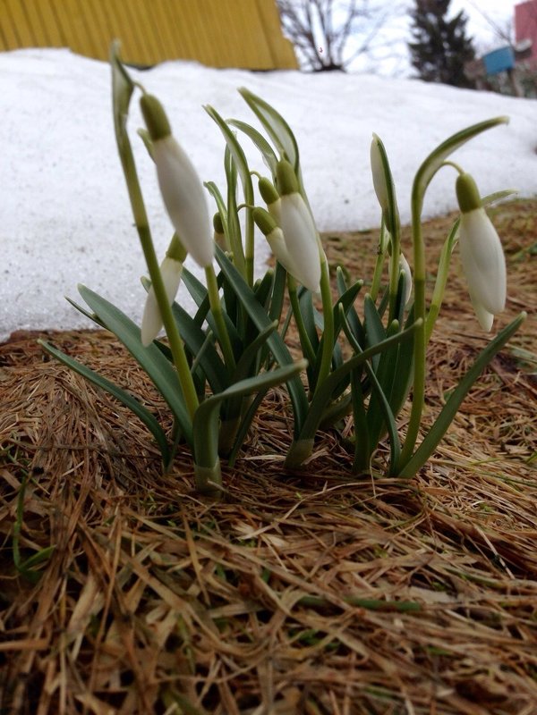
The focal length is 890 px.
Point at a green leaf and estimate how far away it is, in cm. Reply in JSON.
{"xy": [271, 340], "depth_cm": 25.9}
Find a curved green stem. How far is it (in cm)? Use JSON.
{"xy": [157, 273], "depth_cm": 21.0}
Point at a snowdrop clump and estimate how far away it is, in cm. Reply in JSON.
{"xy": [253, 313], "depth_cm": 25.2}
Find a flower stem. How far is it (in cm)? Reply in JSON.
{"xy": [419, 336], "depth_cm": 23.8}
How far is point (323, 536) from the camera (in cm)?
23.3
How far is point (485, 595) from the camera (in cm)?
22.0
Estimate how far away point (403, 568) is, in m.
0.224
